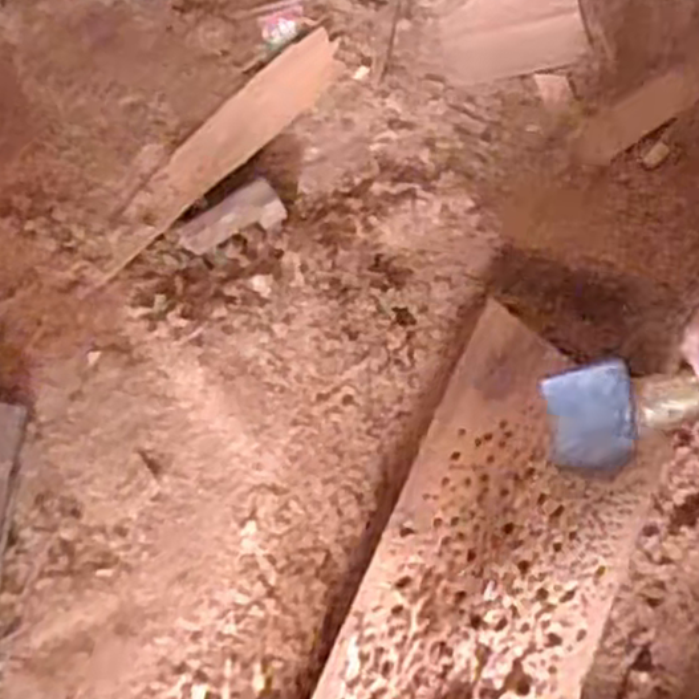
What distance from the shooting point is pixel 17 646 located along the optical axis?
1.955ft

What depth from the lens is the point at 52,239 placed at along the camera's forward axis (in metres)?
0.711

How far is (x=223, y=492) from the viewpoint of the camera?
633mm

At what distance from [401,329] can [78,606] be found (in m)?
0.248

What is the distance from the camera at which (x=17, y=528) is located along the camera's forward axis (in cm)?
62.8

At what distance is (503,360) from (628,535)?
115mm

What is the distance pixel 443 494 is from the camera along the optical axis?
56.3 centimetres

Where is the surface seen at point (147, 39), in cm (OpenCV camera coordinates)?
(-15.6, -24.1, 75.5)

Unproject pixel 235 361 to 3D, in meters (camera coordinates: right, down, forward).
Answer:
(-0.072, 0.005, 0.652)

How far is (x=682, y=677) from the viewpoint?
56.5 centimetres

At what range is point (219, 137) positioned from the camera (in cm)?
72.0

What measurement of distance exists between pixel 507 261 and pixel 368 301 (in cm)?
9.7

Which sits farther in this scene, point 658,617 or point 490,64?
point 490,64

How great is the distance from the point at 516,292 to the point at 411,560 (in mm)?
198

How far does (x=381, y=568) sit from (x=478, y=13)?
0.421 m

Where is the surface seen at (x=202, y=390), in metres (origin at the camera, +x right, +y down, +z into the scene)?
(-0.092, 0.023, 0.648)

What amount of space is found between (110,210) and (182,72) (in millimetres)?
122

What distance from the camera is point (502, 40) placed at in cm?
72.3

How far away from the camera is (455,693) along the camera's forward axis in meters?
0.539
